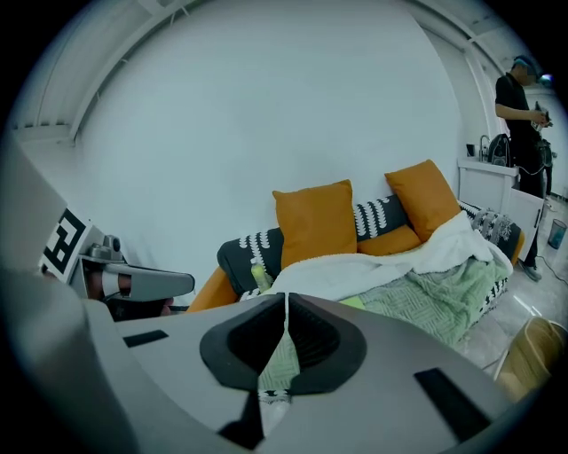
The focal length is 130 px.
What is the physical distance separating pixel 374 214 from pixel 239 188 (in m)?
0.755

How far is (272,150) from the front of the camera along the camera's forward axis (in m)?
0.636

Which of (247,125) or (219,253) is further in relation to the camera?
(219,253)

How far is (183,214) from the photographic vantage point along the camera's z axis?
2.491 ft

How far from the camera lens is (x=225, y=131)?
600mm

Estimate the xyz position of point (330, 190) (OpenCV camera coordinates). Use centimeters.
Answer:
(19.2, -16.8, 56.9)

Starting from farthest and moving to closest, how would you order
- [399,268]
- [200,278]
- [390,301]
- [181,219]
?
[200,278]
[181,219]
[399,268]
[390,301]

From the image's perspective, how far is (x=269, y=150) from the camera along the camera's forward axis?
2.087 ft

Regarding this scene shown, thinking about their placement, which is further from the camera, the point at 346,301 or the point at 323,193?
the point at 323,193

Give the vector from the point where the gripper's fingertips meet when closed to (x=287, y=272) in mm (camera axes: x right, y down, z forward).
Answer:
(7, 134, 439)

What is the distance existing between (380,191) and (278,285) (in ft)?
2.466

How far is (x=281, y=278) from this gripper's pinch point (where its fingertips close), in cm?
47.8

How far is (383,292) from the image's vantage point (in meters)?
0.430

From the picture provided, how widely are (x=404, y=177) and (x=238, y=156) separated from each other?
2.974 feet

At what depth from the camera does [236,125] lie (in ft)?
1.935

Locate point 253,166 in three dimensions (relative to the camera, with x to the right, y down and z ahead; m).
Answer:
(-0.179, -0.327, 0.664)

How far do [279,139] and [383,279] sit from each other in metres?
0.811

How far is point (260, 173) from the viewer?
2.215 ft

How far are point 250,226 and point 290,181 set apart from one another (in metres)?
0.341

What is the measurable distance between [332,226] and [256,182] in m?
0.450

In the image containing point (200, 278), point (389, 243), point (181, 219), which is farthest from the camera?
point (200, 278)

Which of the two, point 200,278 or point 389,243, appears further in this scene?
point 200,278

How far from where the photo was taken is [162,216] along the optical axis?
771mm

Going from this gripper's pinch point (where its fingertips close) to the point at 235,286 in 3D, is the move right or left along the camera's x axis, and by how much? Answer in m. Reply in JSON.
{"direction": "left", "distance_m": 0.305}

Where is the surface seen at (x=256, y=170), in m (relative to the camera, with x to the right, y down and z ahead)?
(-0.165, -0.304, 0.671)

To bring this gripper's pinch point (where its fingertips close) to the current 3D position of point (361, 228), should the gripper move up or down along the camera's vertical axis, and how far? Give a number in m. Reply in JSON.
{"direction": "up", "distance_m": 0.051}

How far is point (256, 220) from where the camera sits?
0.755 meters
